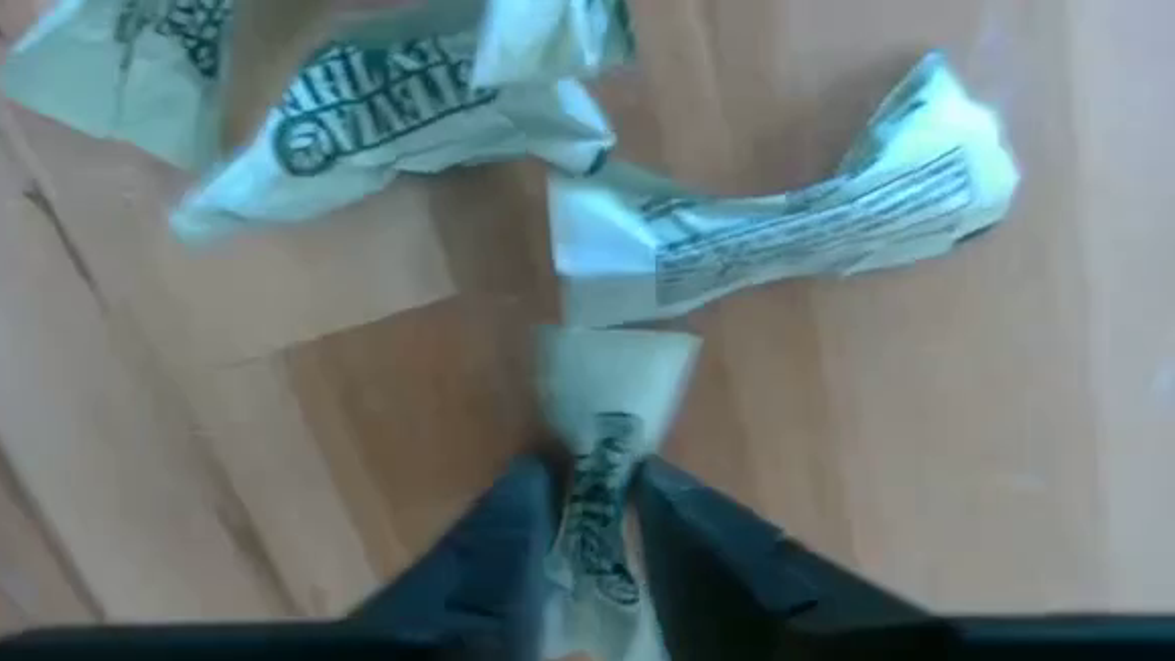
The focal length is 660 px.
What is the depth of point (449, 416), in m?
0.108
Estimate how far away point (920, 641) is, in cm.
4.1
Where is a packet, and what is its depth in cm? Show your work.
Pixel: (658, 246)
Endpoints: (561, 274), (998, 134)
Apparent size = sqrt((998 - 561)**2 + (274 - 134)**2) = 459 px
True size ~ 5.9 cm
Distance = focal length * true size / apparent size = 660 * 5.9 / 459 = 8.5 cm
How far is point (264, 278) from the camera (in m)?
0.101
